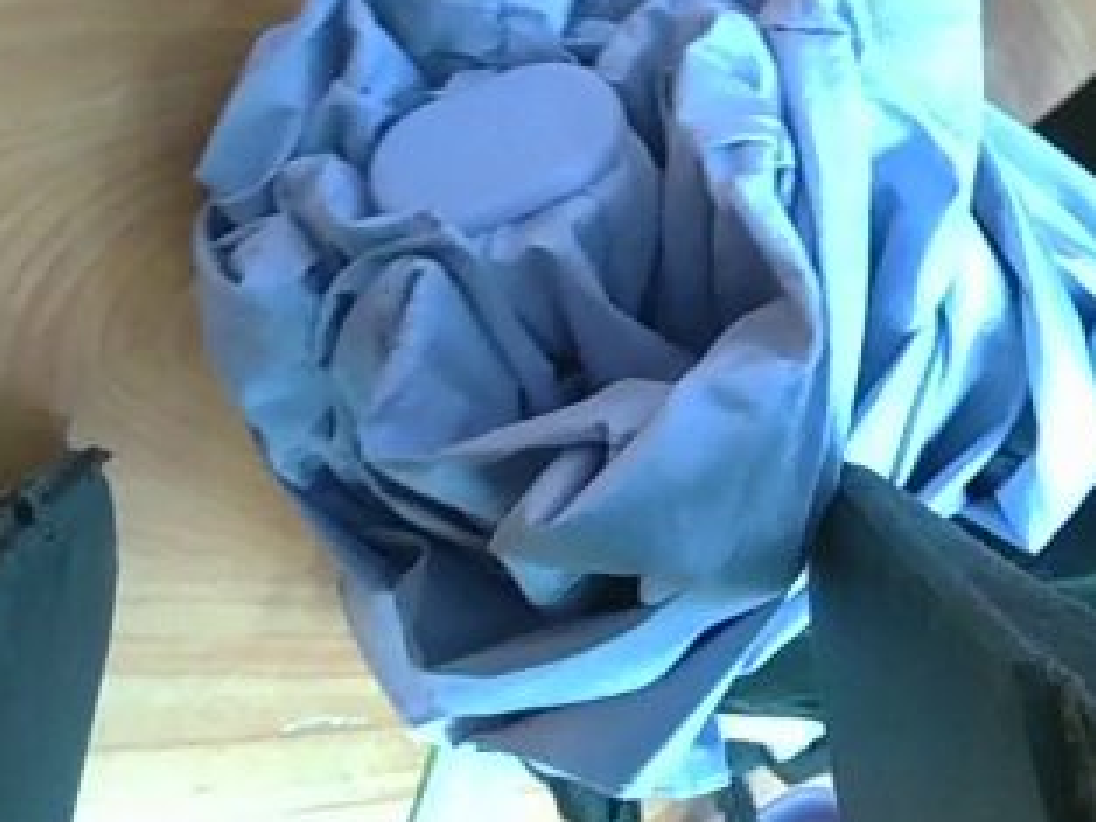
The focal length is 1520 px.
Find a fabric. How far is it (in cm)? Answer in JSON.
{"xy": [653, 257], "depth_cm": 13.2}
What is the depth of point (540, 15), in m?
0.14
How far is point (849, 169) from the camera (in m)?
0.13
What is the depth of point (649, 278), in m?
0.13
